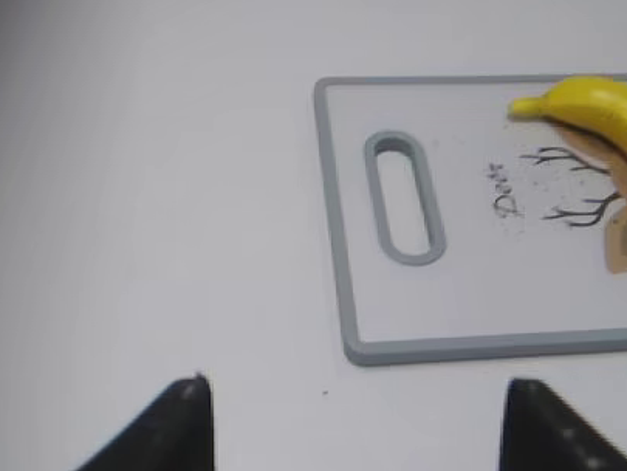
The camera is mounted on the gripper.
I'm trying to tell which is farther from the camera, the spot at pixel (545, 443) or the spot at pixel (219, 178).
spot at pixel (219, 178)

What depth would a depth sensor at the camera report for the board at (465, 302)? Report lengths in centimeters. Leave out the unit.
41.8

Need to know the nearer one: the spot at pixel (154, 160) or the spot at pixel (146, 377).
spot at pixel (146, 377)

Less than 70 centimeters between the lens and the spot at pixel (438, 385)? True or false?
true

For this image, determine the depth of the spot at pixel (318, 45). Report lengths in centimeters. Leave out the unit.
57.3

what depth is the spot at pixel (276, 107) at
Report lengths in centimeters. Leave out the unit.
52.4

